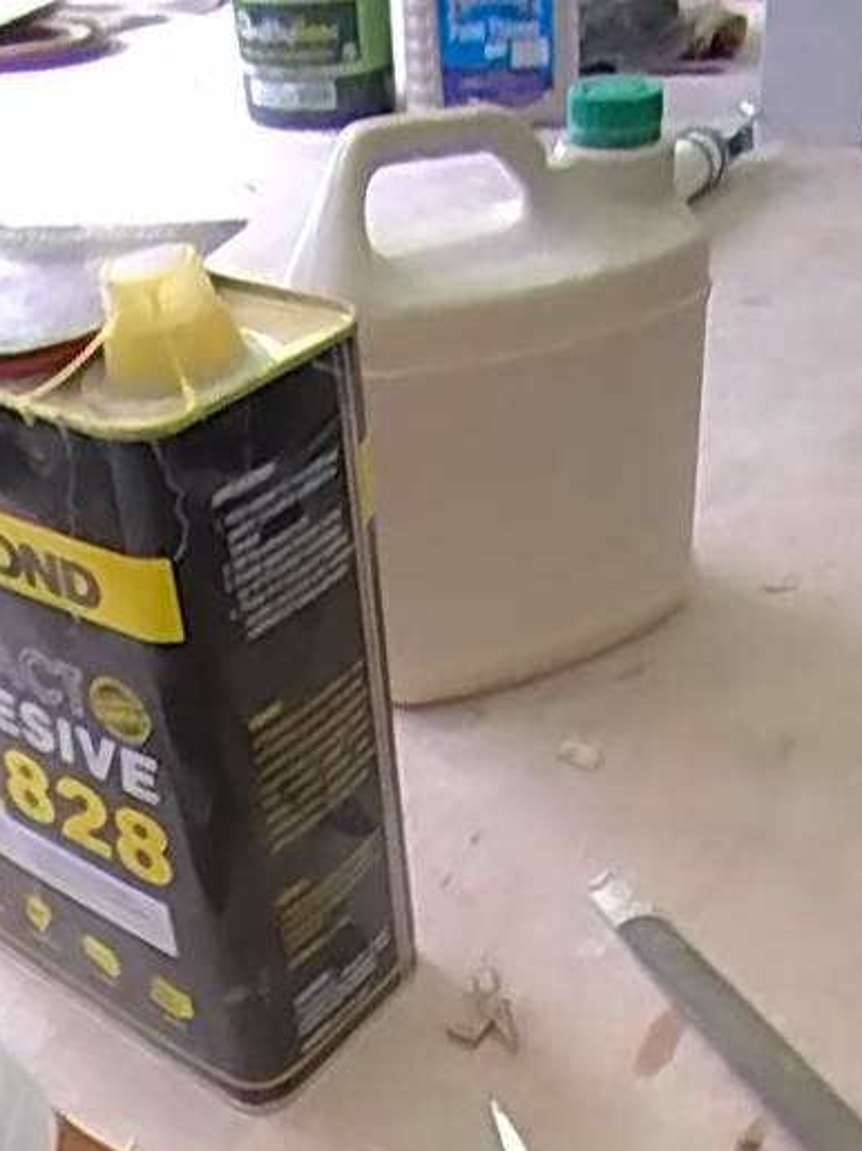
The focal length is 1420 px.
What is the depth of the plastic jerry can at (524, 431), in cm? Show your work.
Edge pixels: (488, 107), (488, 691)
Physical span: about 26.4 cm
Span in pixels = 691 - 107 = 584 px
Depth = focal length * physical span / span in pixels = 1420 * 26.4 / 584 = 64.2 cm
